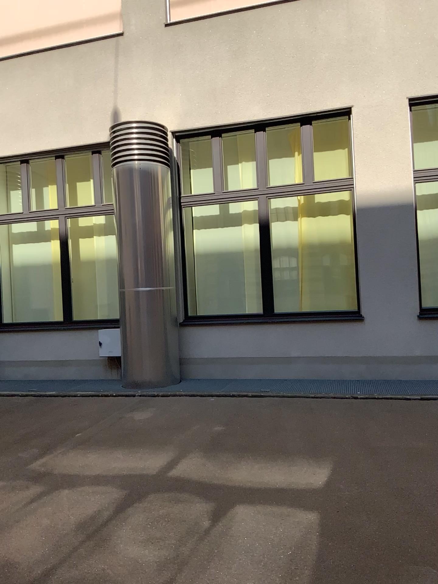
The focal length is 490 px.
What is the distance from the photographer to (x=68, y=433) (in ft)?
15.5

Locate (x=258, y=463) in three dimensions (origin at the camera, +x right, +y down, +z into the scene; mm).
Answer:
(291, 1326, 3727)

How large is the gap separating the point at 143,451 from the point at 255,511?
1412 mm

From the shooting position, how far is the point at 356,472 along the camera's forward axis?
3467 millimetres

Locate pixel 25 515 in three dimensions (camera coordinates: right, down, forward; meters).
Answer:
(-1.23, 1.42, 3.07)

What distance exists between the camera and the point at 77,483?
352 centimetres

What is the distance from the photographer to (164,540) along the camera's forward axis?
2.68m

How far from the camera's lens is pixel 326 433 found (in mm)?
4332

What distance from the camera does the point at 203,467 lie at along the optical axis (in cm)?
368

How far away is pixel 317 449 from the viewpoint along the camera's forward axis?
3.95 meters

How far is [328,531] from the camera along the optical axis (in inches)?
106

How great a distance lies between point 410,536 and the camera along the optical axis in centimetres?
262

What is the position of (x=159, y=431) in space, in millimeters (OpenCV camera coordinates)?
(-573, 1341, 4625)

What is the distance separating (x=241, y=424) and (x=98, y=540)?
7.27ft
